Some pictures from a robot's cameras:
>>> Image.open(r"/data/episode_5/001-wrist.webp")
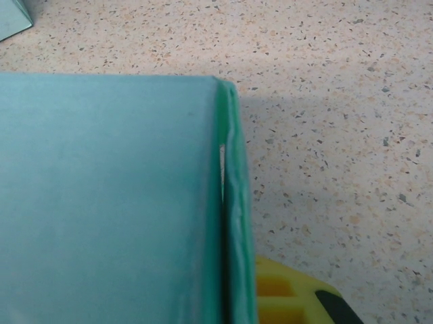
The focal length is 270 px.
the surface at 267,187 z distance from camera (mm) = 140
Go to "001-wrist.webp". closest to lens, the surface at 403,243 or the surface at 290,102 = surface at 403,243
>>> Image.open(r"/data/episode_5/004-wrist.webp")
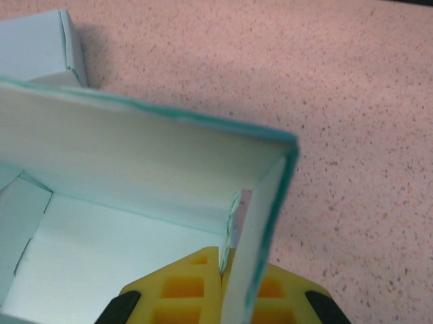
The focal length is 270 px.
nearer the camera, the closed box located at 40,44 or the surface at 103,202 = surface at 103,202
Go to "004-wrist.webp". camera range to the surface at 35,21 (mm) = 280
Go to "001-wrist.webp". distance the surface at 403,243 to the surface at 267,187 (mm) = 67
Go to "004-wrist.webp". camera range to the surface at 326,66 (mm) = 301
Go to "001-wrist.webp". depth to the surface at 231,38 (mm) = 189
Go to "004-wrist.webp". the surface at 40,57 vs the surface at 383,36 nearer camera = surface at 40,57
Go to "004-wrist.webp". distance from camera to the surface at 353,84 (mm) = 288
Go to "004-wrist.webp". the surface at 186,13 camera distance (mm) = 354
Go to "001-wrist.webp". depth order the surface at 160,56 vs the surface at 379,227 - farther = surface at 160,56
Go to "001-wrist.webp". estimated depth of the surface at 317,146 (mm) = 146
